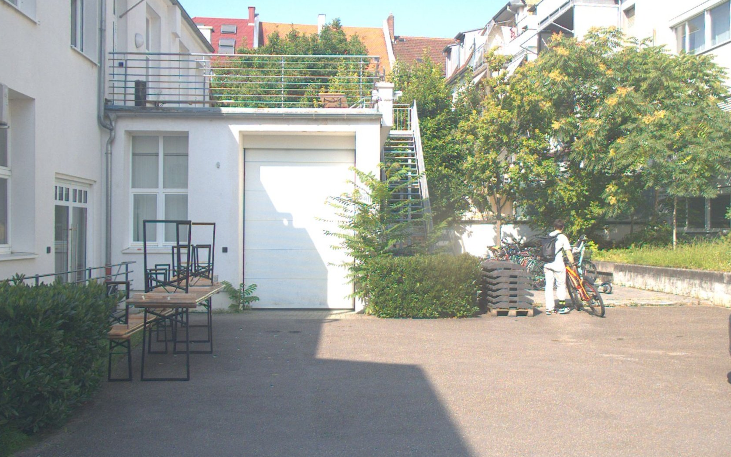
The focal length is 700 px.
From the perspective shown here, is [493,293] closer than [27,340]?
No

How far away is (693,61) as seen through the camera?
67.9 feet

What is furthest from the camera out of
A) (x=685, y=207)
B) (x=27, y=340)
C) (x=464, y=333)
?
(x=685, y=207)

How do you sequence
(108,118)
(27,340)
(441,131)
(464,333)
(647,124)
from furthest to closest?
(441,131) → (647,124) → (108,118) → (464,333) → (27,340)

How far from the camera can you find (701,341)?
10174mm

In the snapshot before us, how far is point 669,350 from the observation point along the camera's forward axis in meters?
9.52

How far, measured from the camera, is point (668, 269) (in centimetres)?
1681

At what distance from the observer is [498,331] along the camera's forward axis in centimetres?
1110

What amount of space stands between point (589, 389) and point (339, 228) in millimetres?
9106

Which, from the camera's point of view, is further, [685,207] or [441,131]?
[441,131]

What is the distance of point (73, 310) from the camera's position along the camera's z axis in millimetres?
5126

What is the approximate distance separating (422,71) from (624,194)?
401 inches

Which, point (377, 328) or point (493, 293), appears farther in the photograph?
point (493, 293)

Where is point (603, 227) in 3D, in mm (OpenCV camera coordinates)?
(7894, -21, 23260)

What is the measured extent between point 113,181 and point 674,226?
20490 millimetres

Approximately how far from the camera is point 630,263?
18483 mm

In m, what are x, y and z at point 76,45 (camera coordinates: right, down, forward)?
(-5.84, -3.52, 14.26)

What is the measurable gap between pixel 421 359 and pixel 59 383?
4578 mm

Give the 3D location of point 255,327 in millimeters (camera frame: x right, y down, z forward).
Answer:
(-1753, 1508, 11298)

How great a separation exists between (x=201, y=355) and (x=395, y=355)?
7.85 ft

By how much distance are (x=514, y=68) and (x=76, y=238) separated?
43.6 ft

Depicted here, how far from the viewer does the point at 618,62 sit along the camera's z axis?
22501mm

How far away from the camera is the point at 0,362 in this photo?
15.4 feet
